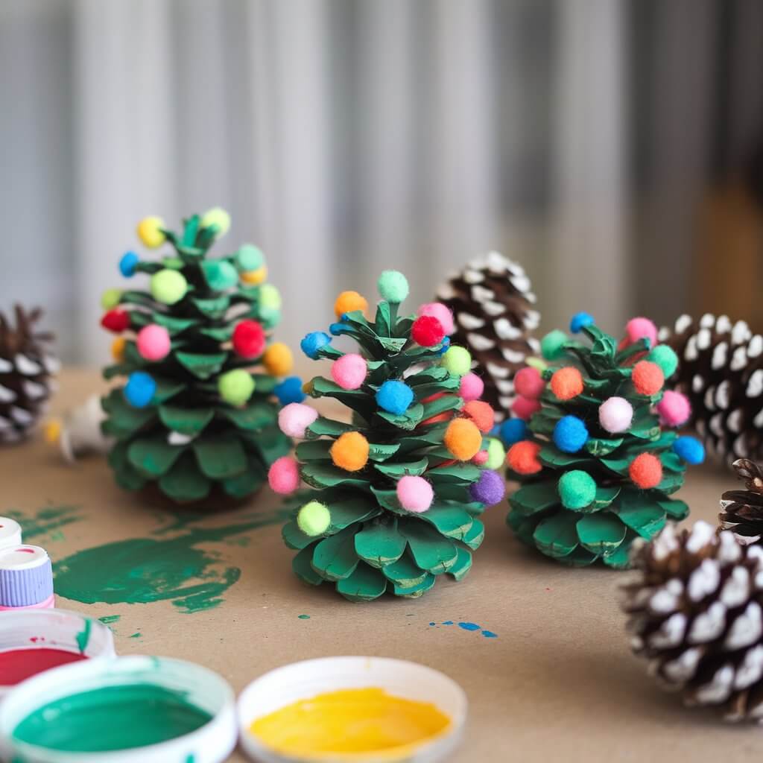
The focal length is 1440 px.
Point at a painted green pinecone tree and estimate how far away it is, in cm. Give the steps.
Pixel: (387, 456)
Edge pixels: (382, 594), (396, 273)
Size in the image = √((396 - 382)² + (594 - 273)²) = 321 px
Actual size ≈ 9.3 cm
Distance = focal length · actual size / size in the image = 1440 · 9.3 / 321 = 41.7 cm
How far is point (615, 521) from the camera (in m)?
0.434
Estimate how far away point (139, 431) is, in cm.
49.8
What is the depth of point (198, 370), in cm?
48.2
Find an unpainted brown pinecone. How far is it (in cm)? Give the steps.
Pixel: (494, 322)
Edge pixels: (484, 256), (507, 413)
Size in the image = √((507 - 484)² + (413 - 256)²) = 159 px
Actual size ≈ 5.8 cm
Distance = focal length · actual size / size in the image = 1440 · 5.8 / 159 = 52.5 cm
